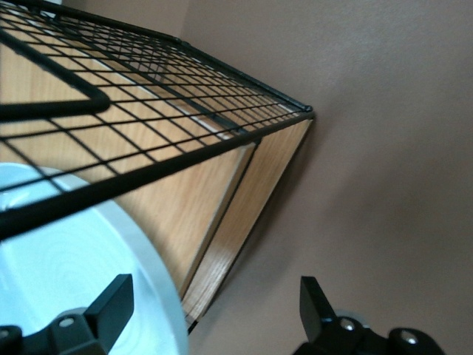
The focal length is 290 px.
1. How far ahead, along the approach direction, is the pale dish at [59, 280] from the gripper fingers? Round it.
Approx. 4 cm
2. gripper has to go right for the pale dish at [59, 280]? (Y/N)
N
